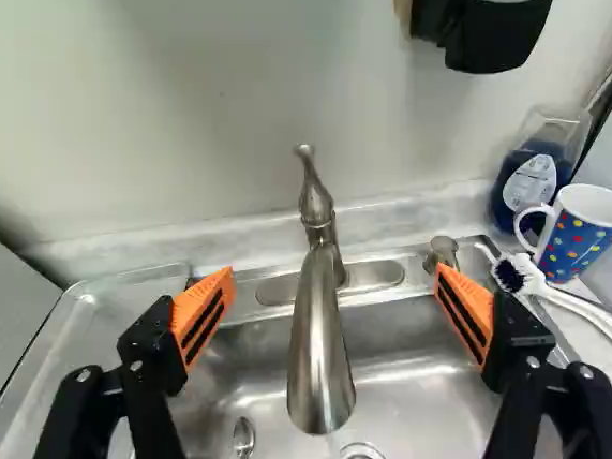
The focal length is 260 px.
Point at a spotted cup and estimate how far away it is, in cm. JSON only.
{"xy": [587, 235], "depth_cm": 32.8}
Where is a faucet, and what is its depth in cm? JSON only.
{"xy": [321, 356], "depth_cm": 18.3}
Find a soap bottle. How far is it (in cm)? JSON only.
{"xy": [537, 172], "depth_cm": 37.4}
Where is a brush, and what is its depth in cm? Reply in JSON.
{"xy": [564, 304], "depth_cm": 36.5}
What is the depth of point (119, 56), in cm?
28.9
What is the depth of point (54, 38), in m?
0.267
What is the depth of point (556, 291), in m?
0.368
